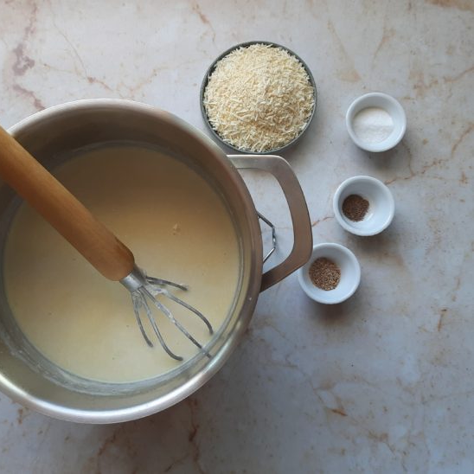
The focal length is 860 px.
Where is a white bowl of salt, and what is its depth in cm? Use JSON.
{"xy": [375, 122], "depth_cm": 79.2}
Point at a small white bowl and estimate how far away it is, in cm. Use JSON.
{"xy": [345, 274], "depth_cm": 77.8}
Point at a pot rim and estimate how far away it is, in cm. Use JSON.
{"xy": [128, 410], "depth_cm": 63.4}
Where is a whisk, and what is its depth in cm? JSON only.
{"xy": [67, 218], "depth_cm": 62.2}
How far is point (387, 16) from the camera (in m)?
0.808
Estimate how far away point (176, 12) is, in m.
0.812
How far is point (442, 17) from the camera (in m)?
0.807
